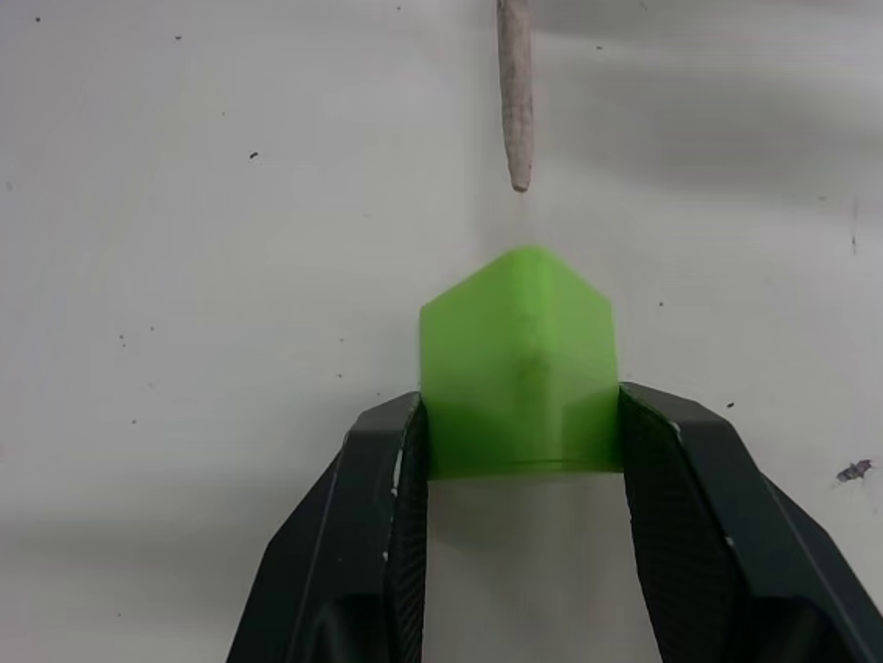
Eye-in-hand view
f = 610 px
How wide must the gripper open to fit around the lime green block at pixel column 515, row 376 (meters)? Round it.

0.03 m

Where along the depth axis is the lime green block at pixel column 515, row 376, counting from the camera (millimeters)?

84 mm

